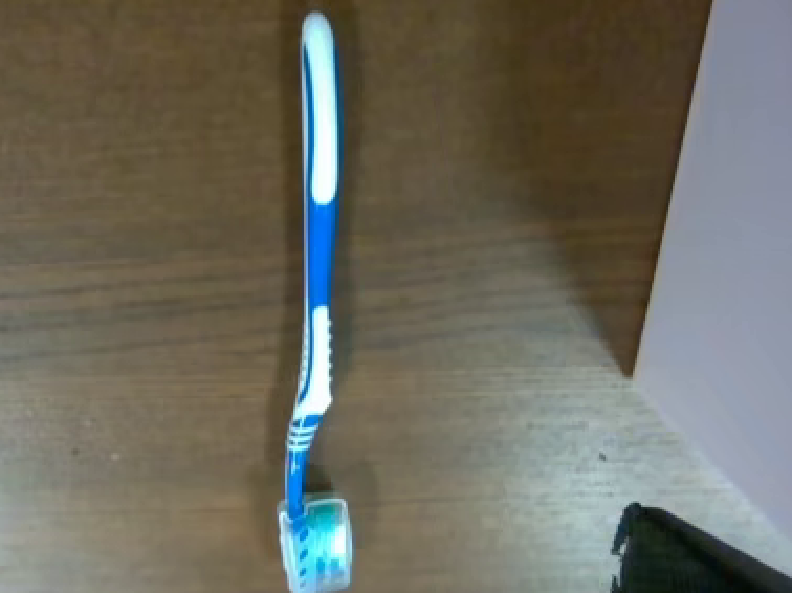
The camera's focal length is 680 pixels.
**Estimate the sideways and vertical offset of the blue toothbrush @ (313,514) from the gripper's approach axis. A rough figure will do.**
Right by 1 centimeter, down by 9 centimeters.

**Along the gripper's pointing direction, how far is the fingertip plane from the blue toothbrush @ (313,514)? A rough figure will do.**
Around 11 centimeters.

